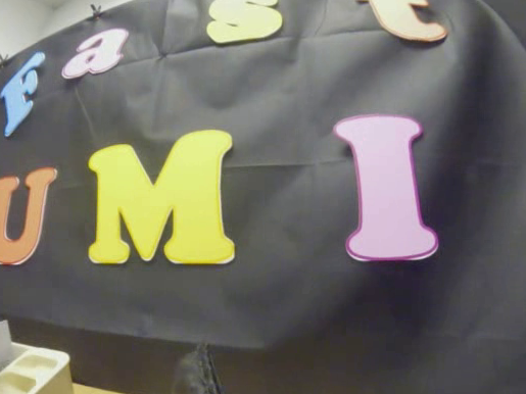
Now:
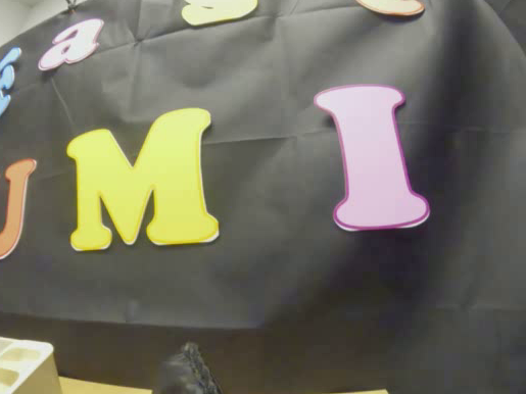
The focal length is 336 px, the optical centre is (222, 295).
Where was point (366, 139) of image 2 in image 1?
[381, 171]
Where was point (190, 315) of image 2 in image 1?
[202, 332]
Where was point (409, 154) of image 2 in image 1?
[422, 187]
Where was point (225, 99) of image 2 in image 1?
[246, 122]
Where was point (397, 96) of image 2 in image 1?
[415, 128]
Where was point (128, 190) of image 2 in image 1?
[148, 207]
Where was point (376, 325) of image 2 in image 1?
[379, 349]
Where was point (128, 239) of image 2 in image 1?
[145, 255]
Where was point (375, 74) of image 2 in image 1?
[394, 102]
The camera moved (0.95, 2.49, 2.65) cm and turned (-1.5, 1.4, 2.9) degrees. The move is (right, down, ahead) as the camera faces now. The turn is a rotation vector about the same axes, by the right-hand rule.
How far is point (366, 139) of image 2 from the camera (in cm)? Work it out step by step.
In image 1: (381, 171)
Lens distortion: too large to triangulate
Estimated depth ≈ 45.8 cm
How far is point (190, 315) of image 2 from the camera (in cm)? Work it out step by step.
In image 1: (202, 332)
Lens distortion: too large to triangulate
Estimated depth ≈ 61.7 cm
